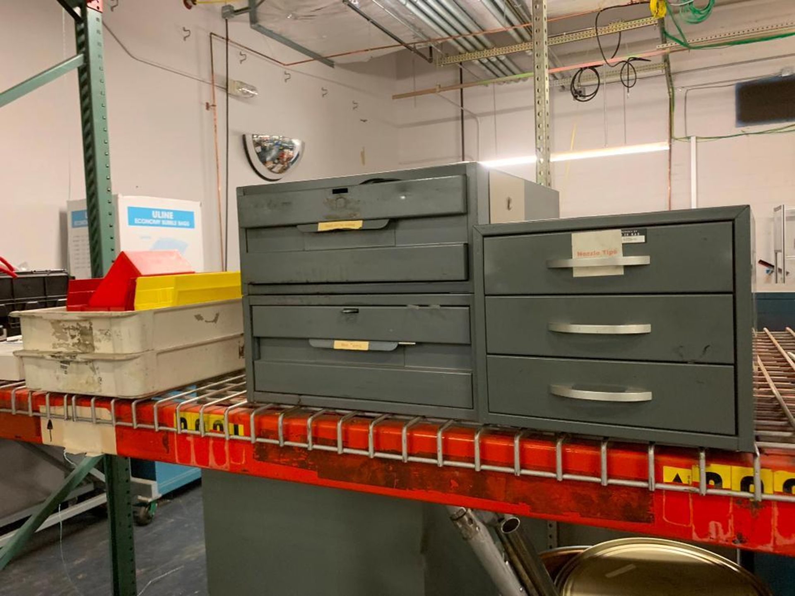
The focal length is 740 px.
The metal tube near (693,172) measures 0.05 m across.
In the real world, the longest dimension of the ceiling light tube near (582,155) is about 1.09 m.
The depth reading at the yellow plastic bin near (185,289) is 1.68 m.
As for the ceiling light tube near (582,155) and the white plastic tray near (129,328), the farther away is the ceiling light tube.
